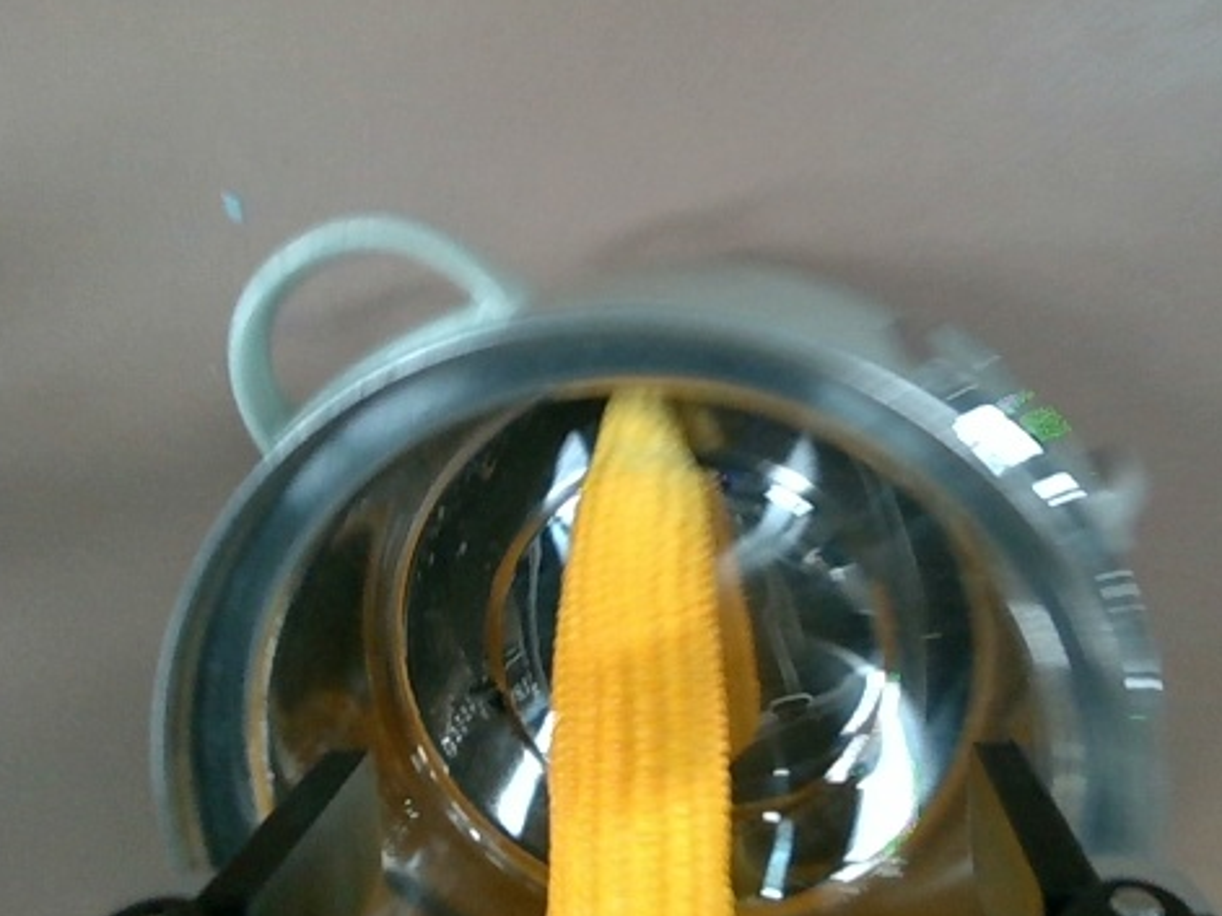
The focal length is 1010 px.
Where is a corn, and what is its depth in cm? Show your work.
Location: (649, 730)
Edge pixels: (553, 700), (727, 700)
Size in pixels = 727 − 553 = 174 px
Real size ≈ 4.0 cm
Distance = focal length × real size ÷ size in pixels = 1010 × 4.0 ÷ 174 = 23.2 cm
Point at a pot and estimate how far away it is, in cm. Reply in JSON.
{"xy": [247, 572], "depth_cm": 22.8}
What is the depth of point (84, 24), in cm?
34.8
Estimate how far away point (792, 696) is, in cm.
32.3
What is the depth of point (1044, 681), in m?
0.23
